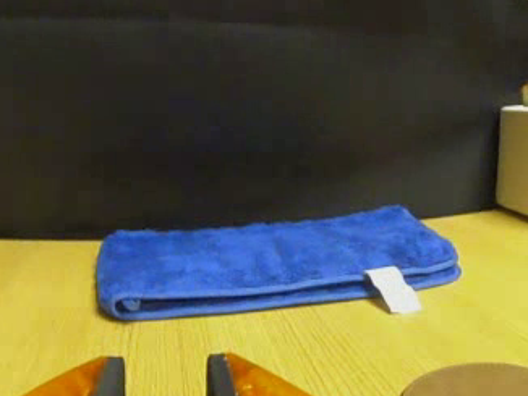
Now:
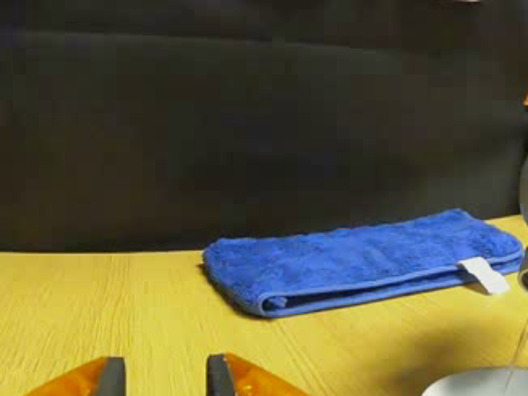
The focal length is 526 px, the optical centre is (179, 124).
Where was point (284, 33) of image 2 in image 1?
[183, 11]
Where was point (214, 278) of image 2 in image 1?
[97, 273]
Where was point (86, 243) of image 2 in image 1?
out of view
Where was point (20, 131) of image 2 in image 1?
out of view
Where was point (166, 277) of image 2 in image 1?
[54, 268]
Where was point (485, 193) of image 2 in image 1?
[438, 187]
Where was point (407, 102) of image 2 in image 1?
[335, 85]
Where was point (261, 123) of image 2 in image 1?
[162, 108]
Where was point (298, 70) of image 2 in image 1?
[202, 51]
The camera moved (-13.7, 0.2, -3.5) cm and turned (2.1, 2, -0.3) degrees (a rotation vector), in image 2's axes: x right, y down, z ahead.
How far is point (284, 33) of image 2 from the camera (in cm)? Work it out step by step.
Match in image 1: (183, 11)
Lens distortion: too large to triangulate
Estimated depth ≈ 60.0 cm
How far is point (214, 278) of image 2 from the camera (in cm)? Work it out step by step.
Match in image 1: (97, 273)
Lens distortion: too large to triangulate
Estimated depth ≈ 52.8 cm
